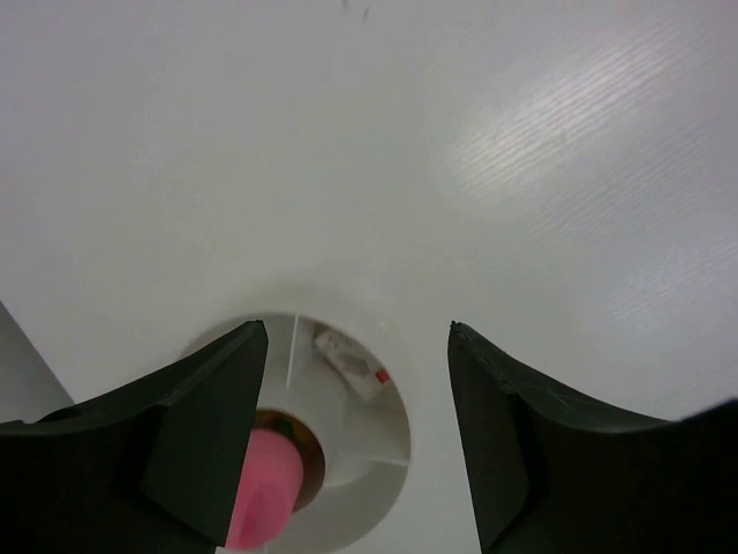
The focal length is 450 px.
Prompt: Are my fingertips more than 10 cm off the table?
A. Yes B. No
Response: A. Yes

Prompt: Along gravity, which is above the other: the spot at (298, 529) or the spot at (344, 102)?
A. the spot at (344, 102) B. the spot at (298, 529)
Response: B. the spot at (298, 529)

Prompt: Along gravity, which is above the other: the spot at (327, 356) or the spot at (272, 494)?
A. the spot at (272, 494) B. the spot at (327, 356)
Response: A. the spot at (272, 494)

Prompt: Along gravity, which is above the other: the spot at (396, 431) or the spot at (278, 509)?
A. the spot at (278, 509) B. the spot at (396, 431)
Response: A. the spot at (278, 509)

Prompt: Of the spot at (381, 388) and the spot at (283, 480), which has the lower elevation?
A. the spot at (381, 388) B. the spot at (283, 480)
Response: A. the spot at (381, 388)

